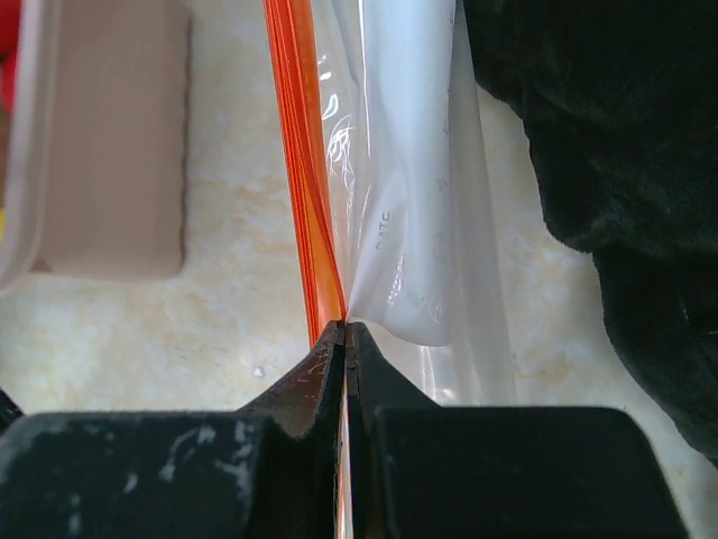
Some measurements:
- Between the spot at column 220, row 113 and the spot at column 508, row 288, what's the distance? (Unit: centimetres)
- about 26.4 cm
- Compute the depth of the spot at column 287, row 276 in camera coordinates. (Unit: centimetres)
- about 32.0 cm
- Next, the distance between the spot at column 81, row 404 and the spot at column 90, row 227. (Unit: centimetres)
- about 19.1 cm
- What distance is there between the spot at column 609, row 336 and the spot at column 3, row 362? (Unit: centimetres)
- about 49.2 cm
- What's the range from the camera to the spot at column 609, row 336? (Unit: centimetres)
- about 20.6 cm
